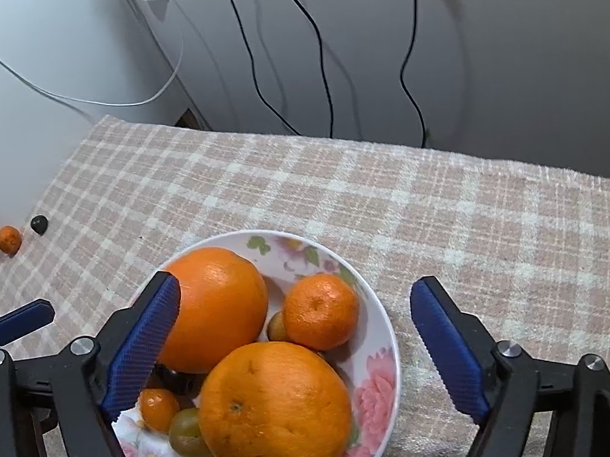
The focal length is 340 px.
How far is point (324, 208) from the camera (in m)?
0.258
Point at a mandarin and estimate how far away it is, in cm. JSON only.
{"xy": [319, 320], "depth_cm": 15.2}
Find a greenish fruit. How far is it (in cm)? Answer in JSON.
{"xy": [185, 431], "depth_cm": 14.7}
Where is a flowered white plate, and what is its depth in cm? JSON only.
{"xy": [376, 388], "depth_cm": 14.4}
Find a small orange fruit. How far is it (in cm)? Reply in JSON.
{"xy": [7, 238], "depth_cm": 35.3}
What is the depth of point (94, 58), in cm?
46.6
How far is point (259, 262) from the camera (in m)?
0.215
